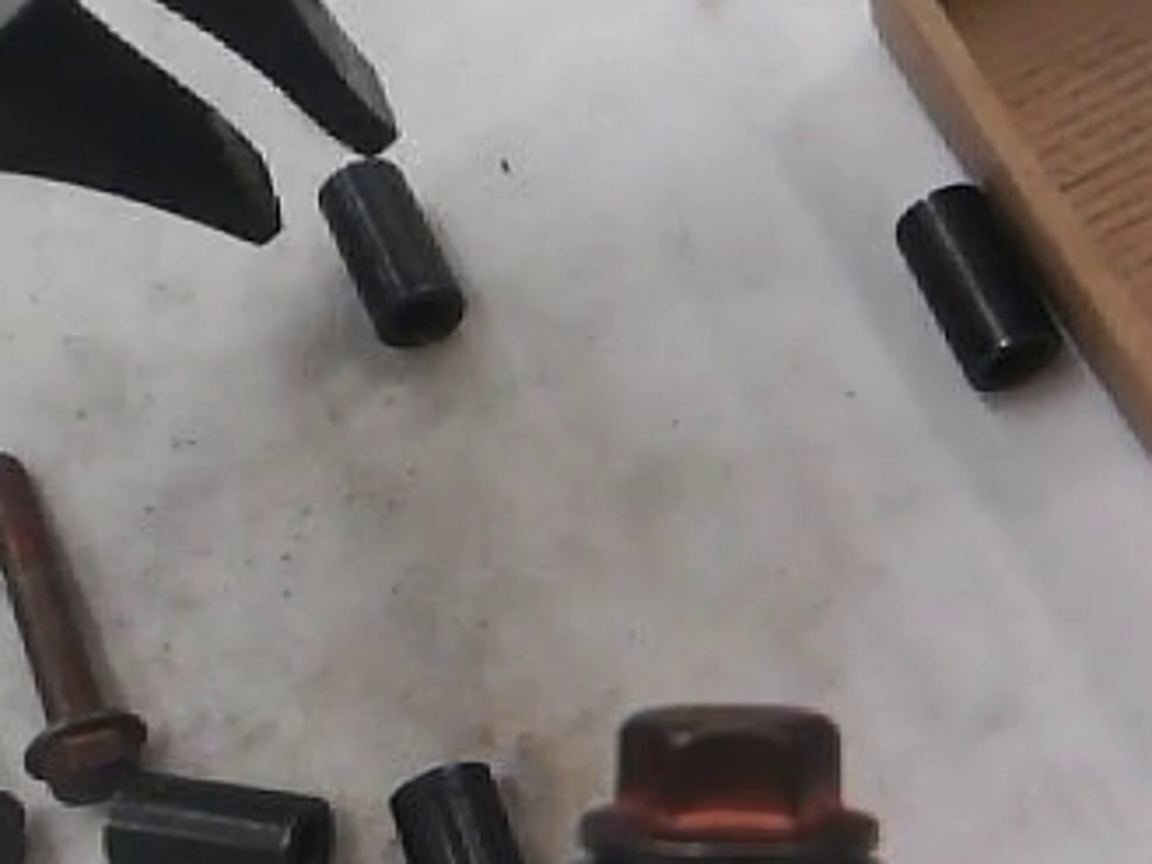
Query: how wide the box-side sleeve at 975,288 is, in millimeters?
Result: 18 millimeters
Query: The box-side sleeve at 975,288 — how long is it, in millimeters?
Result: 38 millimeters
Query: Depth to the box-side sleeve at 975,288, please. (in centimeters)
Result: 29.9 centimeters
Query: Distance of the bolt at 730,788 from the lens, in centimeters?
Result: 11.1 centimeters
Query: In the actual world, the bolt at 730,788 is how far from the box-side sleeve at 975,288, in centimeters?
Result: 20.1 centimeters
